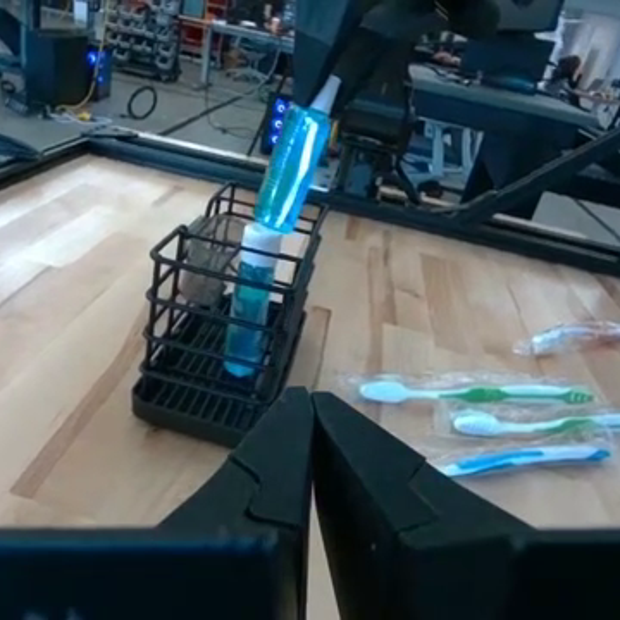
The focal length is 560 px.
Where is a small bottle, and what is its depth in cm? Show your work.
Position in the image: (307, 130)
Endpoints: (273, 227), (318, 93)
Size in the image = sqrt((318 - 273)**2 + (227 - 93)**2) = 141 px
Actual size ~ 7.7 cm
Distance from the camera = focal length * actual size / size in the image = 560 * 7.7 / 141 = 30.6 cm
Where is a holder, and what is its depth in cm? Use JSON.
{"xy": [207, 403], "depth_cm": 34.1}
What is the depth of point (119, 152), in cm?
77.6
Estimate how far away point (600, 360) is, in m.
0.51
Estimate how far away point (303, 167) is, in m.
0.31
